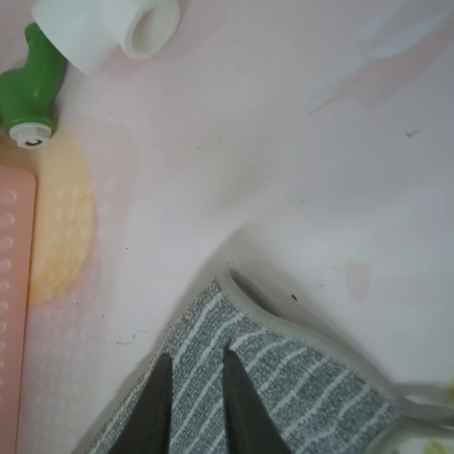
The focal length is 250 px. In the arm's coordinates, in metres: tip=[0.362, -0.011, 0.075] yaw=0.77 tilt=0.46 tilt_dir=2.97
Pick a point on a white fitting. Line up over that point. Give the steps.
White fitting: pixel (86, 27)
Spot straight below the gripper: (223, 309)
Error right in the image ≈ -0.064 m
Error up in the image ≈ 0.136 m
Image right, in the arm's axes = (cos(yaw), sin(yaw)) = (cos(0.77), sin(0.77)) = (0.718, 0.696)
Image up, in the arm's axes = (-sin(yaw), cos(yaw)) = (-0.696, 0.718)
Move = error right × image right + error up × image up = -0.064 × (0.718, 0.696) + 0.136 × (-0.696, 0.718) = (-0.141, 0.053) m
Target = tip + move = (0.362, -0.011) + (-0.141, 0.053) = (0.221, 0.042) m
Length of the move = √((-0.141)² + 0.053²) = 0.151 m
Lined up before the move (within 0.02 m)? 0.151 ≥ 0.02, so no
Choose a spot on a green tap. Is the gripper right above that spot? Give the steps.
Green tap: pixel (15, 100)
Spot straight below the gripper: (223, 309)
Error right in the image ≈ -0.124 m
Error up in the image ≈ 0.113 m
Image right, in the arm's axes = (cos(yaw), sin(yaw)) = (cos(0.77), sin(0.77)) = (0.718, 0.696)
Image up, in the arm's axes = (-sin(yaw), cos(yaw)) = (-0.696, 0.718)
Move = error right × image right + error up × image up = -0.124 × (0.718, 0.696) + 0.113 × (-0.696, 0.718) = (-0.168, -0.005) m
Target = tip + move = (0.362, -0.011) + (-0.168, -0.005) = (0.194, -0.016) m
Length of the move = √((-0.168)² + (-0.005)²) = 0.168 m
Lined up (within 0.02 m)? 0.168 ≥ 0.02, so no
